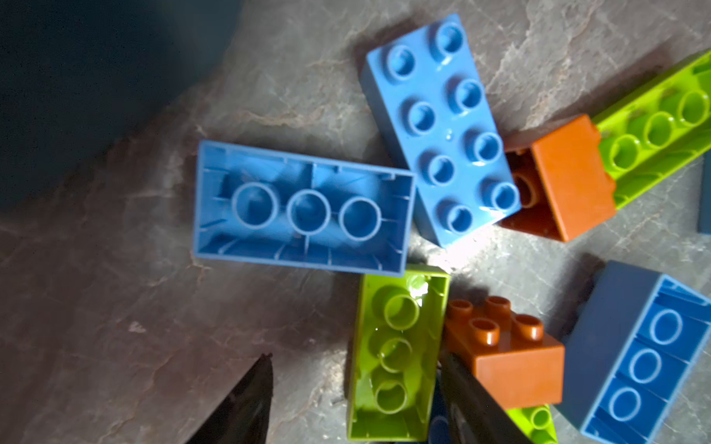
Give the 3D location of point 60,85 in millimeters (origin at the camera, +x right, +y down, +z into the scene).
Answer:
(-95, -41, 85)

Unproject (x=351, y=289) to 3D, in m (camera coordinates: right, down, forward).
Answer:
(-0.001, 0.026, 0.107)

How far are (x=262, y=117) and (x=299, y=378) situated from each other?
98 millimetres

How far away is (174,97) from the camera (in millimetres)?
86

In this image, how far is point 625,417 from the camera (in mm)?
100

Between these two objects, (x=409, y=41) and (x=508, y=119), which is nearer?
(x=409, y=41)

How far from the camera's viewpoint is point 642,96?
3.80 inches

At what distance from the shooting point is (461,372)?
0.082 metres

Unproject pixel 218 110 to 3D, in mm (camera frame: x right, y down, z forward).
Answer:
(-49, -38, 94)

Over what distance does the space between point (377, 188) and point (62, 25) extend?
11.1cm

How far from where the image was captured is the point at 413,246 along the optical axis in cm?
10.8

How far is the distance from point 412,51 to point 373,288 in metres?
0.073

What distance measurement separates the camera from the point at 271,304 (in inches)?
4.13

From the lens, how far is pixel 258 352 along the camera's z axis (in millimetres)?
107

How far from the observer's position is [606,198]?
80 mm

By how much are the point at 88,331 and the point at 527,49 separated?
19.7cm

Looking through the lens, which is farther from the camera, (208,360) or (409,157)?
(208,360)

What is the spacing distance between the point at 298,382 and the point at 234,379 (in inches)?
1.00

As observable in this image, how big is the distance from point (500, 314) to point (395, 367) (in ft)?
0.143

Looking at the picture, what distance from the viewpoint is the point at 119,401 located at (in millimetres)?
103

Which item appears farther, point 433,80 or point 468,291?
point 468,291
